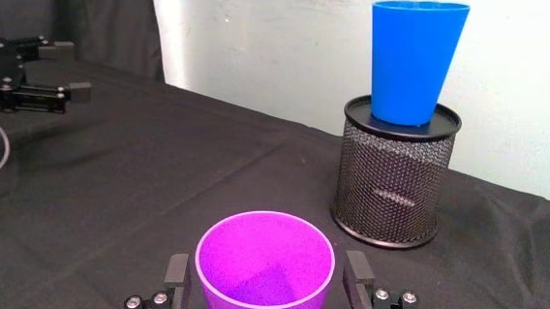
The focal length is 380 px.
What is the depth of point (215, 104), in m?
0.591
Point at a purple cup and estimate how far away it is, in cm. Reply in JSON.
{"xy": [264, 263], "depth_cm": 21.1}
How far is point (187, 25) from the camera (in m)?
1.008
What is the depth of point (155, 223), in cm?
32.3
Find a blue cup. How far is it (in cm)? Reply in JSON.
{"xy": [415, 32], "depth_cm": 24.3}
